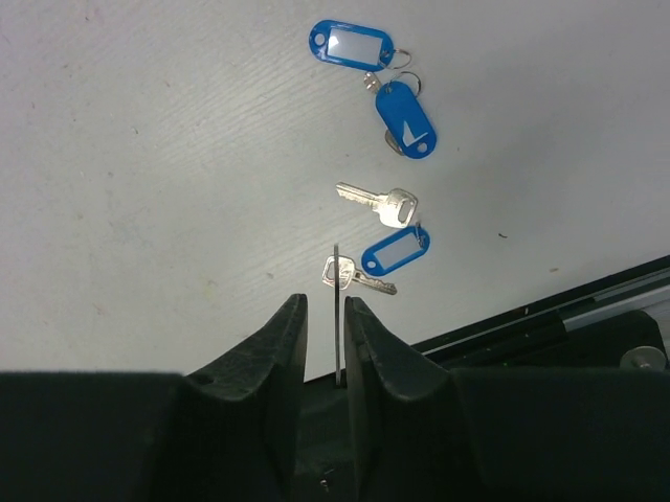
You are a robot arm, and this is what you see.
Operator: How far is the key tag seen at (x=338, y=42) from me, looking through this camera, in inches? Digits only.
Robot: 9.2
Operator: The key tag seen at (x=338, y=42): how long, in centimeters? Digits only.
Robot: 5.9
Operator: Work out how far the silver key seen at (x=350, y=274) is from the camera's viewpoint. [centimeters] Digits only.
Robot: 28.8
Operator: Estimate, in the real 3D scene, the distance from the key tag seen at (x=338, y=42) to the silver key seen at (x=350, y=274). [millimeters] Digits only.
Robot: 146
